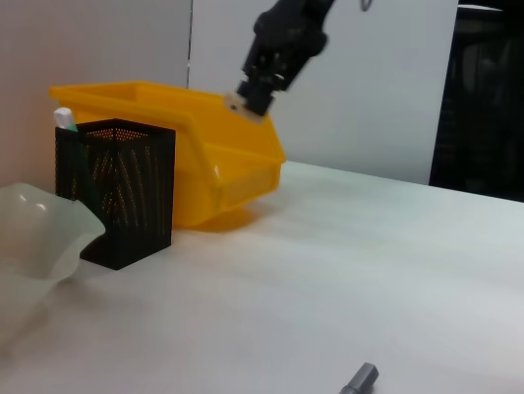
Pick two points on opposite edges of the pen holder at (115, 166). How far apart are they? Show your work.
Actual size ≈ 9.5 cm
Edge pixels: (57, 194), (172, 194)
Size in pixels = 172 - 57 = 115 px
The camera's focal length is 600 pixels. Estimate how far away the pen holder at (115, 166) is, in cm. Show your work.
Distance from the camera = focal length * actual size / size in pixels = 600 * 9.5 / 115 = 49.6 cm
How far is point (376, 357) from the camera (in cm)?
40.3
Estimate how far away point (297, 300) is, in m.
0.471
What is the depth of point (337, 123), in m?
0.928
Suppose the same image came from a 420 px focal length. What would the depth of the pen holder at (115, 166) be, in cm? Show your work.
Distance from the camera = focal length * actual size / size in pixels = 420 * 9.5 / 115 = 34.7 cm
